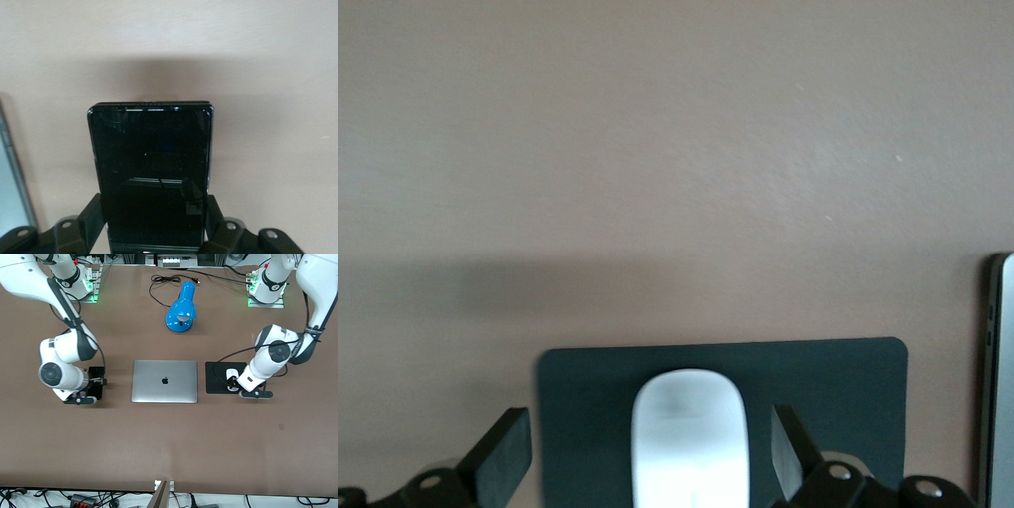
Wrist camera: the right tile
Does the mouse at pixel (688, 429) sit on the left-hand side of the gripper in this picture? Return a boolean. False
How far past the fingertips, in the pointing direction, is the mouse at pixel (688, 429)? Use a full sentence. The along-axis distance from the fingertips to the mouse at pixel (688, 429) works out to 0.042 metres.
